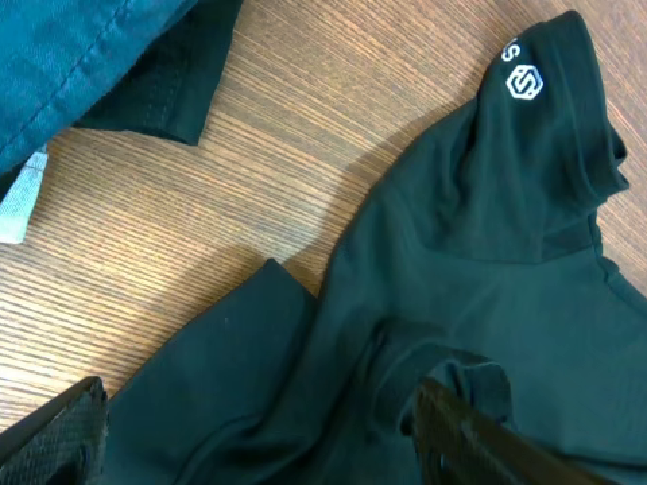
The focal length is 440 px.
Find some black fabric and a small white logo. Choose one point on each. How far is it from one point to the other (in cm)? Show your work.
Black fabric: at (476, 297), depth ~ 26.3 cm
Small white logo: at (525, 82), depth ~ 24.2 cm
Gap across the image ~ 12.3 cm
Depth gap = 26.3 - 24.2 = 2.1 cm
Total distance = sqrt(gap across the image**2 + depth gap**2) = sqrt(12.3**2 + 2.1**2) = 12.5 cm
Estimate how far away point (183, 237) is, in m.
0.192
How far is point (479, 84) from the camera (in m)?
0.248
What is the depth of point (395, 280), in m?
0.230
